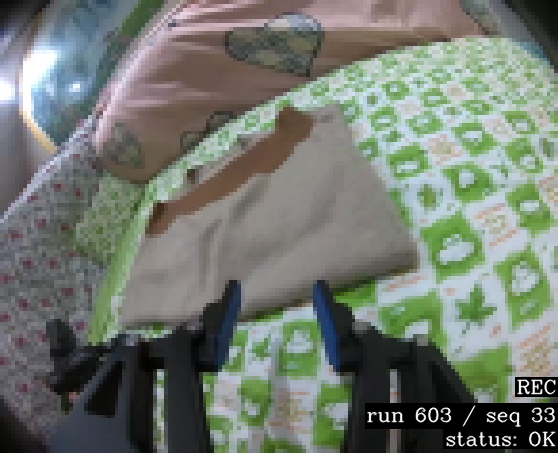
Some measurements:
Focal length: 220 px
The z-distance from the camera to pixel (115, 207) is 25.0 inches.
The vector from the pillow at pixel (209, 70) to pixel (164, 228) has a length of 14.6 inches.
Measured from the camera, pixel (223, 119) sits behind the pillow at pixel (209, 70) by 4.3 inches.
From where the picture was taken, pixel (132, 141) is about 21.1 inches away.
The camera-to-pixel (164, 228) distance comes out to 15.1 inches.
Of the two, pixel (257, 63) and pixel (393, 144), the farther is pixel (257, 63).
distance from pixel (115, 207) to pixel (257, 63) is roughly 27.0 inches
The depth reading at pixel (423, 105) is 7.2 inches.
